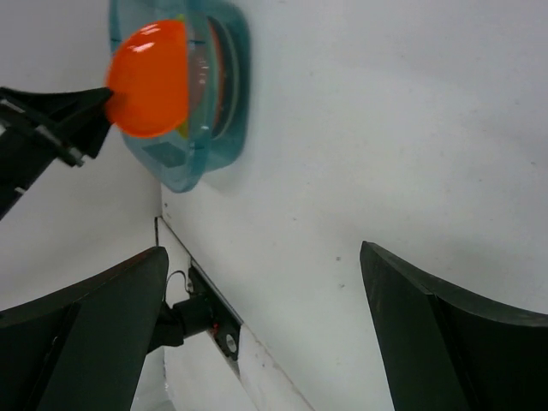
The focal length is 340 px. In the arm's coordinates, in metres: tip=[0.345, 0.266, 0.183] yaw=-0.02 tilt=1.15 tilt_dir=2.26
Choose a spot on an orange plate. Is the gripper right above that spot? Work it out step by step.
Orange plate: pixel (152, 79)
Where the gripper would land: (440, 221)
Gap right in the picture ≈ -0.300 m
Gap up in the picture ≈ 0.148 m
Picture right, in the arm's axes = (cos(yaw), sin(yaw)) = (cos(-0.02), sin(-0.02)) = (1.000, -0.020)
Picture up, in the arm's axes = (-sin(yaw), cos(yaw)) = (0.020, 1.000)
Move = gap right × picture right + gap up × picture up = -0.300 × (1.000, -0.020) + 0.148 × (0.020, 1.000) = (-0.297, 0.154) m
New position = tip + move = (0.345, 0.266) + (-0.297, 0.154) = (0.048, 0.420) m
Length of the move = √((-0.297)² + 0.154²) = 0.335 m
Lined up (within 0.02 m)? 0.335 ≥ 0.02, so no
